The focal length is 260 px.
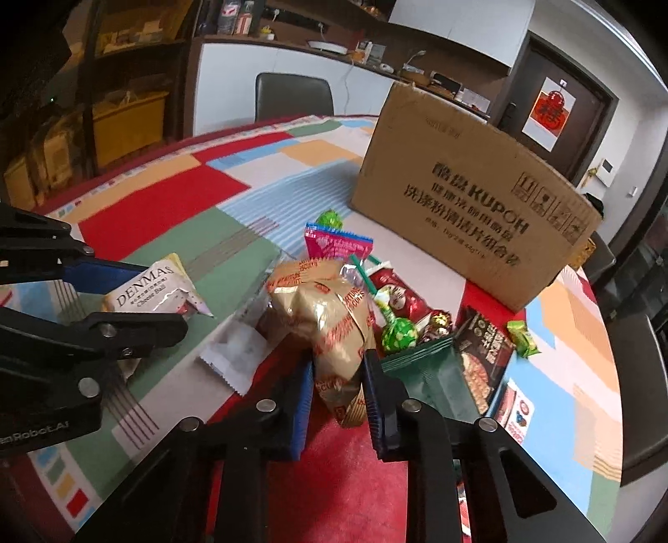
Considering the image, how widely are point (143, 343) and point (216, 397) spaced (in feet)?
0.19

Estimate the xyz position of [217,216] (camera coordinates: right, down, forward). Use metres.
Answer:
(-0.112, -0.067, 0.214)

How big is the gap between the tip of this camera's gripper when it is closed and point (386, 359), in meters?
0.03

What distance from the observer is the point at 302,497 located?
0.315 feet

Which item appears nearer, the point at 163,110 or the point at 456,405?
the point at 456,405

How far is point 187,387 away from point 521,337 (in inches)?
10.68

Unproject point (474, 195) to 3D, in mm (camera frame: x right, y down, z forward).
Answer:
(120, -81, 193)

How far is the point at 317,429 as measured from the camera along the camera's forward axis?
0.12m

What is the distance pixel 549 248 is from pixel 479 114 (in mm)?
1924

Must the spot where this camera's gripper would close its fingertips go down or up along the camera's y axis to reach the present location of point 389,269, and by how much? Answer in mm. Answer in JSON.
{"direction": "up", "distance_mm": 51}

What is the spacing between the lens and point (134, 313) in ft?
0.26

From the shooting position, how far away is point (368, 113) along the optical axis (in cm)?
170.4

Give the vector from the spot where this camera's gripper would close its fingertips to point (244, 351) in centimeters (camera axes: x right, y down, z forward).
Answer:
(-5.1, -0.2, 0.0)

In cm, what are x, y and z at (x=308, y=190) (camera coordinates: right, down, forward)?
(-3.3, -11.2, 28.1)

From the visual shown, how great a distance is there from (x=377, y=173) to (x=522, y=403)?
0.24 metres

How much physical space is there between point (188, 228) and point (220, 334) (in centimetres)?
11.3

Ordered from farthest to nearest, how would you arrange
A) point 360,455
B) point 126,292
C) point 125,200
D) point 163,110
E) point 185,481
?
point 163,110 → point 125,200 → point 360,455 → point 126,292 → point 185,481

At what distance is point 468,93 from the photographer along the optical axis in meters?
1.41

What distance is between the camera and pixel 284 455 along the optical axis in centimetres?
6.0

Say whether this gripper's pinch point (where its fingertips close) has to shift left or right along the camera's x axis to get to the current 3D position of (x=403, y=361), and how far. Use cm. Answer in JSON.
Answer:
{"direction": "right", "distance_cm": 3.7}

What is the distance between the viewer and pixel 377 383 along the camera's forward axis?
0.291 ft

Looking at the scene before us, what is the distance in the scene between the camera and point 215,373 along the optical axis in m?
0.13

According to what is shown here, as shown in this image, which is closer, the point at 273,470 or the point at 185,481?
the point at 185,481

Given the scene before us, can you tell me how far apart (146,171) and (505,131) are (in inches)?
98.77

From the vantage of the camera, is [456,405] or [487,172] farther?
[487,172]

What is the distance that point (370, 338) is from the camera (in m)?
0.11

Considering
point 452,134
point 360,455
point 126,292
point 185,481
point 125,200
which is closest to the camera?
point 185,481
